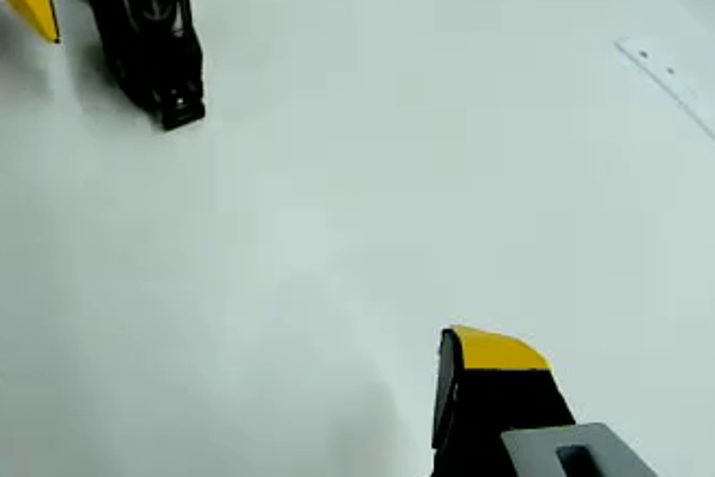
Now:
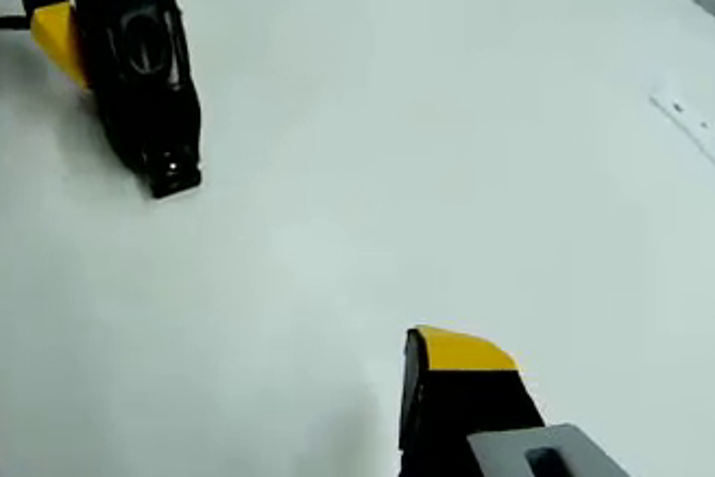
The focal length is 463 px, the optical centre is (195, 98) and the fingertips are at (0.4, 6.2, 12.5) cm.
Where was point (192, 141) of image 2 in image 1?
[195, 79]
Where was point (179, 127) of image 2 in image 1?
[185, 67]
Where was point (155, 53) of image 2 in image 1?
[163, 2]
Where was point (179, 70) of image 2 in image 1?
[182, 18]
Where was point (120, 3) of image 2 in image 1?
out of view
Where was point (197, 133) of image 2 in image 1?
[199, 74]
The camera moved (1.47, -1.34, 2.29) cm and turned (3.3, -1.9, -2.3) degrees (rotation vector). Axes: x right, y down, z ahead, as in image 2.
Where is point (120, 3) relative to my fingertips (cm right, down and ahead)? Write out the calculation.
Same point in image 1: out of view, so can't triangulate
Estimated depth ≈ 21.7 cm
Right of the camera ≈ -3.6 cm
Down from the camera ≈ -4.6 cm
From the fingertips = (right, down, depth) - fingertips = (-3.6, -4.6, 21.7) - (0.4, 6.2, 12.5) = (-4.0, -10.8, 9.2) cm
Would the fingertips close on that exact spot? no
